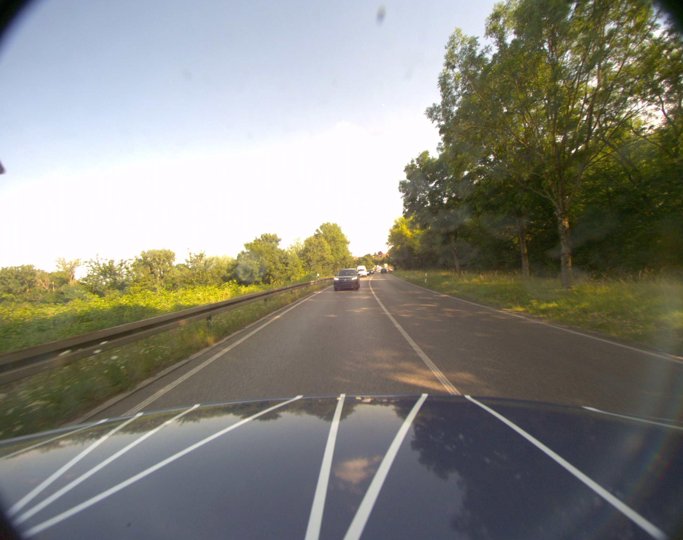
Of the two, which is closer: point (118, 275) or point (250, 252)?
point (118, 275)

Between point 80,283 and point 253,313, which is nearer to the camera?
point 253,313

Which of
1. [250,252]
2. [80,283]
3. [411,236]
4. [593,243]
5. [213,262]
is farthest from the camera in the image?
[411,236]

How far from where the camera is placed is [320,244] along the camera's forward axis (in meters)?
54.5

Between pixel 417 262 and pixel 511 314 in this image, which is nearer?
pixel 511 314

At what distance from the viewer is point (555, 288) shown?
12862mm

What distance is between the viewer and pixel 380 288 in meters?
19.7

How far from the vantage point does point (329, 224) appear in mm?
66234

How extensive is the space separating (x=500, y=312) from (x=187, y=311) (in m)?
11.8

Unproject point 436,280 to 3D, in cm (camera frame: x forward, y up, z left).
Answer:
(2288, -98, -903)

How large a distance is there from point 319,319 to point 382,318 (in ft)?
6.97

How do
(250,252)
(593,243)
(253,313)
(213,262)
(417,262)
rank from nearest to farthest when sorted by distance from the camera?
(253,313) → (593,243) → (250,252) → (213,262) → (417,262)

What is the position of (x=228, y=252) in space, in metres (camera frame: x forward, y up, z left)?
(39.73, 2.85, 18.52)

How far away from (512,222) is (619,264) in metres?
7.90

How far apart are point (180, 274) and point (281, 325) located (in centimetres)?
3380

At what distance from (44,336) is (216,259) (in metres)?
35.9

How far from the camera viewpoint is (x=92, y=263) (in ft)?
68.1

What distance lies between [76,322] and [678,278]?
28.7 metres

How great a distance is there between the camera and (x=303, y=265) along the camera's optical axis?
45.4m

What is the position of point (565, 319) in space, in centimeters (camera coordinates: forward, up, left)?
(751, -155, -698)

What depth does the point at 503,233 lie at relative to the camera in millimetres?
27724

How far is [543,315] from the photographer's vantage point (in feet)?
27.1

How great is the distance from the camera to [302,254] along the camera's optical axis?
183ft
